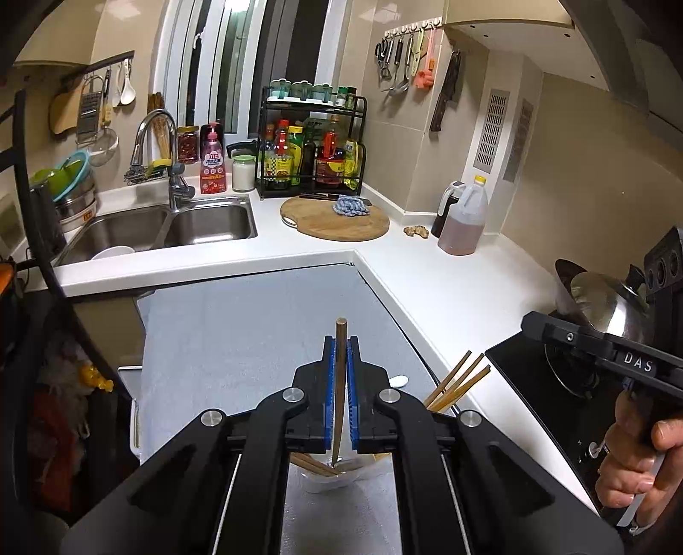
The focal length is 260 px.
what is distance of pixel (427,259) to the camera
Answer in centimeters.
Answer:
Its depth is about 69.7 cm.
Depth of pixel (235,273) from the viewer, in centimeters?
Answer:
The camera is 57.8 cm from pixel (235,273).
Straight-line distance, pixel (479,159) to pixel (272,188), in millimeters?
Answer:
Best guess: 737 mm.
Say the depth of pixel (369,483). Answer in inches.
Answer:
Around 10.8 in.
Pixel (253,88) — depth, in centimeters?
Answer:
Somewhere near 84.3 cm.
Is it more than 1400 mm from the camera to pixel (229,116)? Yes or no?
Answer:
no
